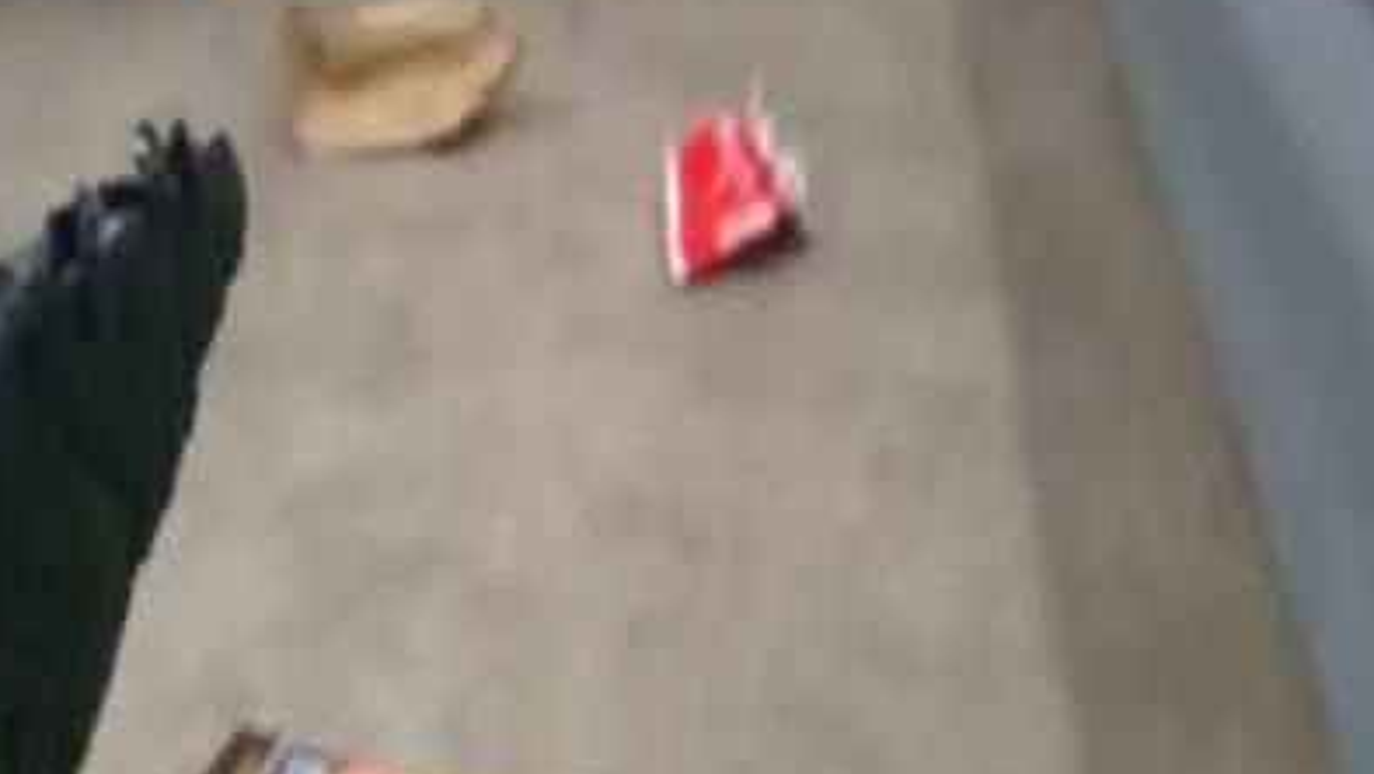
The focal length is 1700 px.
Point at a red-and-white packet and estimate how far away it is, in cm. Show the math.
Location: (730, 172)
Edges: (663, 214), (799, 160)
Size in pixels = √((799 − 663)² + (214 − 160)²) = 146 px
Real size ≈ 9.9 cm
Depth = focal length × real size / size in pixels = 1700 × 9.9 / 146 = 115.3 cm
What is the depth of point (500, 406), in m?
0.971
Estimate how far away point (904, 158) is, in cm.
125.6
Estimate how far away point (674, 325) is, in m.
1.051
